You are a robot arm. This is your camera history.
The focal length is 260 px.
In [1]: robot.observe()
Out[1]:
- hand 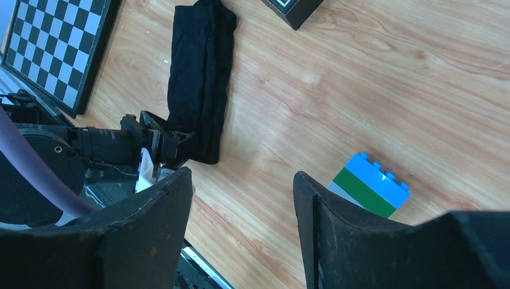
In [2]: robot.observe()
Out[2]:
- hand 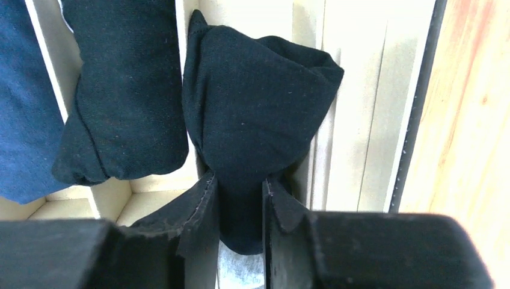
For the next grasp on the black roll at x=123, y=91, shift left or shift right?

left

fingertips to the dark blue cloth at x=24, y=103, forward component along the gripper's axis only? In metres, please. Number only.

0.010

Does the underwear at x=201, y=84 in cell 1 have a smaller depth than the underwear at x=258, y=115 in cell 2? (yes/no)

No.

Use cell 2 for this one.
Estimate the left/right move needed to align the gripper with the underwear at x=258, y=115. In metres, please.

right 0.009

